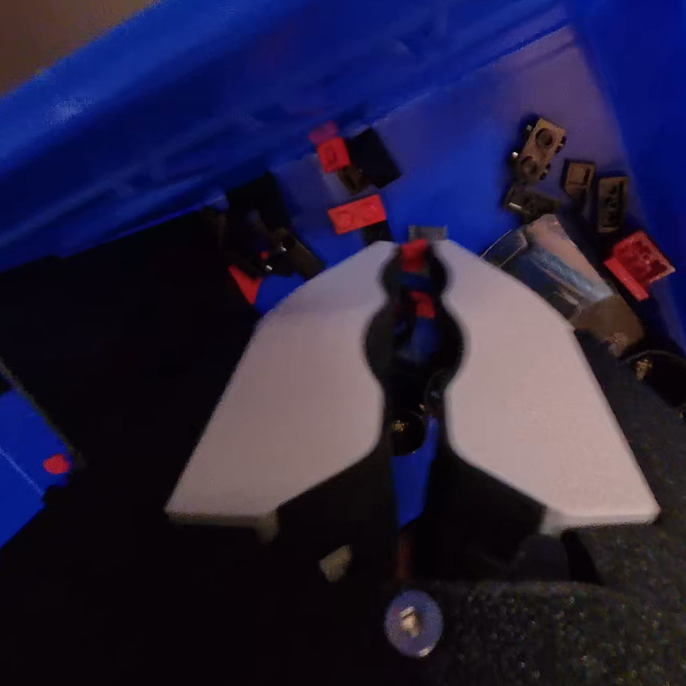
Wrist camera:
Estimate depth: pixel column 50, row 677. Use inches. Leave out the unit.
2.3
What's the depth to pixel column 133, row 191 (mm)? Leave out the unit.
90
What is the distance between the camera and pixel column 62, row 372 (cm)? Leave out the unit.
11.3
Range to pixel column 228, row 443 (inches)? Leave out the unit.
3.1
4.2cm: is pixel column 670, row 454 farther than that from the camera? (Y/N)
Y
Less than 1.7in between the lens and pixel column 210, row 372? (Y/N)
N
